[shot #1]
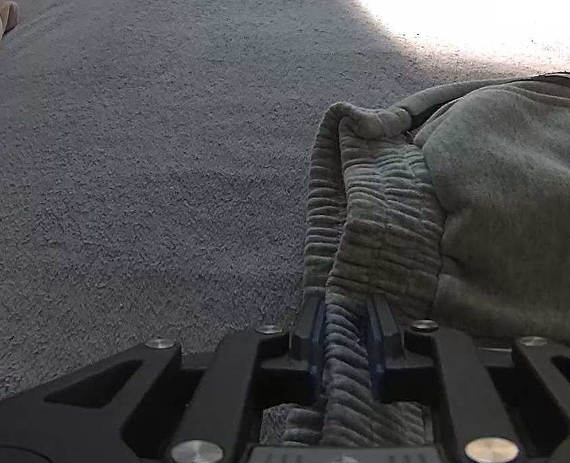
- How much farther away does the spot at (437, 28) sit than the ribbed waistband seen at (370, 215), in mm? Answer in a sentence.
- Behind the ribbed waistband seen at (370, 215), at a greater camera distance, sits the spot at (437, 28), by 177 millimeters.
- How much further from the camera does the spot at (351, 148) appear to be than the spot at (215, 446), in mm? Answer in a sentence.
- The spot at (351, 148) is farther from the camera than the spot at (215, 446) by 154 millimeters.
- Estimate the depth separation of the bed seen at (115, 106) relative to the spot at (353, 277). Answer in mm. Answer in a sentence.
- The front-to-back separation from the spot at (353, 277) back to the bed seen at (115, 106) is 131 millimeters.
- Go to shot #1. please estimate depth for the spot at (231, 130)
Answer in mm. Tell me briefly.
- The depth of the spot at (231, 130) is 271 millimeters.
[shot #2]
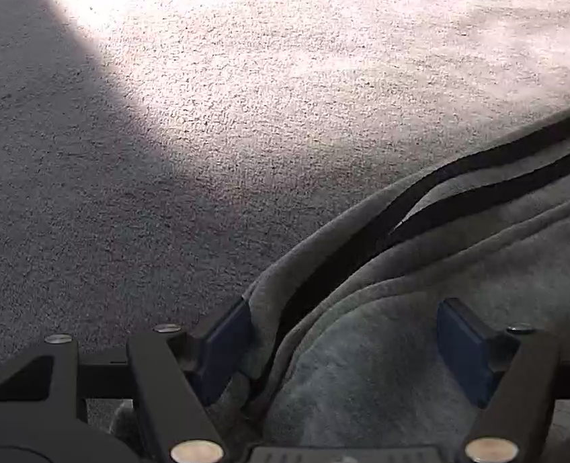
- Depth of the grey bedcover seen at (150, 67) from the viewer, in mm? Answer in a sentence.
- The grey bedcover seen at (150, 67) appears at a camera distance of 280 millimeters.
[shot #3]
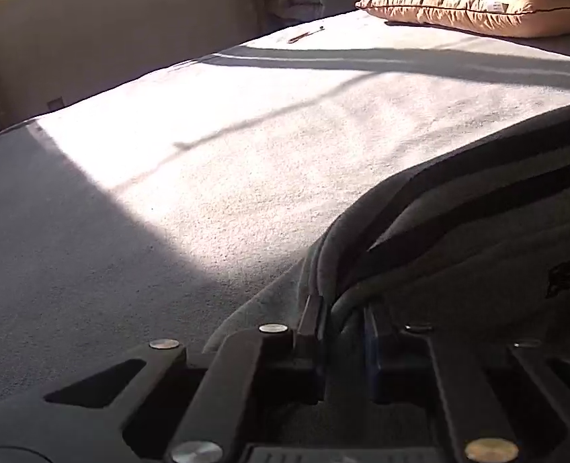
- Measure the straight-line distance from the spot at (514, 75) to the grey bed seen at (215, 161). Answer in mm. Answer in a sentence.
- The Euclidean distance from the spot at (514, 75) to the grey bed seen at (215, 161) measures 452 millimeters.
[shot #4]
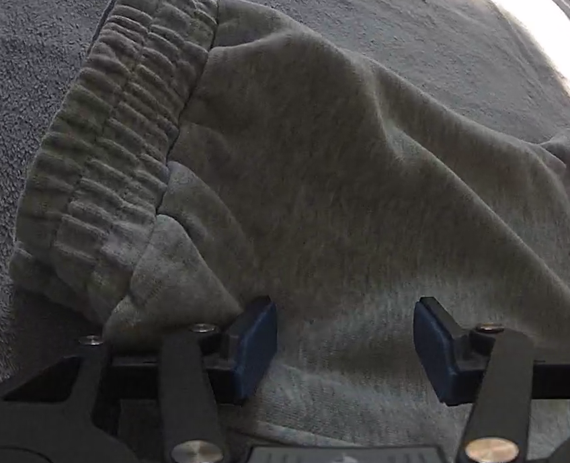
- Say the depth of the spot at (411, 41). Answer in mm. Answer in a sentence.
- The camera is separated from the spot at (411, 41) by 322 millimeters.
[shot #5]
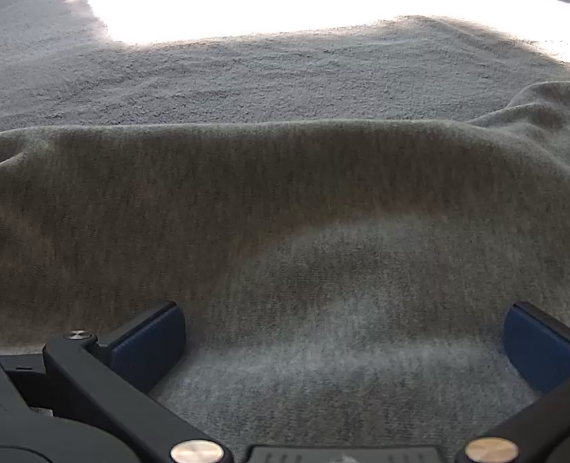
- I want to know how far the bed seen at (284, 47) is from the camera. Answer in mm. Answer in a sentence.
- The camera is separated from the bed seen at (284, 47) by 373 millimeters.
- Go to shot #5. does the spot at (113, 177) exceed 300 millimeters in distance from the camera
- Nope
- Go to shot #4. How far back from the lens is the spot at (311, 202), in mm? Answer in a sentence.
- The z-distance from the camera to the spot at (311, 202) is 169 millimeters.
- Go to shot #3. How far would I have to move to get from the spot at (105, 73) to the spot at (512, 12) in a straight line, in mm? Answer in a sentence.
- The spot at (512, 12) lies at a distance from the spot at (105, 73) of about 1992 millimeters.
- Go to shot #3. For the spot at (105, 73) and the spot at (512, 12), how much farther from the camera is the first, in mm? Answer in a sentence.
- With the spot at (512, 12) set to zero depth, the spot at (105, 73) sits at 1493 millimeters.
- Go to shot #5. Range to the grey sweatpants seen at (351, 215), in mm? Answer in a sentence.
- From the lens, the grey sweatpants seen at (351, 215) are about 178 millimeters away.
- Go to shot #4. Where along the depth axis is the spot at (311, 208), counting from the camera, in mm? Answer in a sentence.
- The estimated depth of the spot at (311, 208) from the camera is 169 millimeters.
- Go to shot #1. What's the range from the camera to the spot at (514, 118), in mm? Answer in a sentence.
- The spot at (514, 118) has a depth from the camera of 213 millimeters.
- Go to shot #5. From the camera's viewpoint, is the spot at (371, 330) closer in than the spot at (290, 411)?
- Nope
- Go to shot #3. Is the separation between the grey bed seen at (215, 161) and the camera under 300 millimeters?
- Nope
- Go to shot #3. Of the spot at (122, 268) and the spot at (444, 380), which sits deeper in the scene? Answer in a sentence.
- Given the spot at (122, 268) and the spot at (444, 380), the farther one from the lens is the spot at (122, 268).
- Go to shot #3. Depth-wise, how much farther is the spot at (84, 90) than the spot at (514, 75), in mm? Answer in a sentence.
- The extra depth of the spot at (84, 90) over the spot at (514, 75) is 1558 millimeters.
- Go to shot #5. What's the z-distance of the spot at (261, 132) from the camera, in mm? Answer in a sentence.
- The estimated depth of the spot at (261, 132) from the camera is 194 millimeters.
